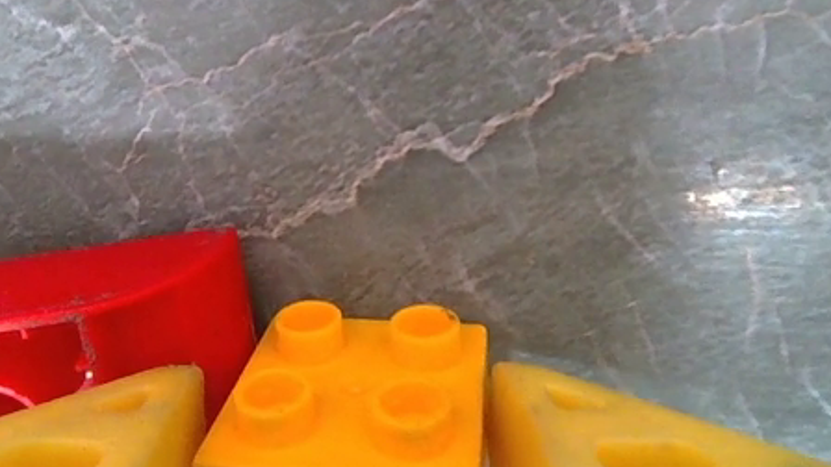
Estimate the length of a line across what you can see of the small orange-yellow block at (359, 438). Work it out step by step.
Actual size ~ 3.0 cm
Edge pixels: (208, 438), (481, 438)
Apparent size = 481 - 208 = 273 px
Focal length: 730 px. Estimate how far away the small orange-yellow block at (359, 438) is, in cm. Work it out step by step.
Distance from the camera = focal length * actual size / apparent size = 730 * 3.0 / 273 = 8.0 cm
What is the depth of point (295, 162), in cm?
10.1
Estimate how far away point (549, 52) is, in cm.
9.0
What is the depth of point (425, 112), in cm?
9.5
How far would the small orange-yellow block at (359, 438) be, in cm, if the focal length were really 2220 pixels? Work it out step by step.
Distance from the camera = focal length * actual size / apparent size = 2220 * 3.0 / 273 = 24.4 cm
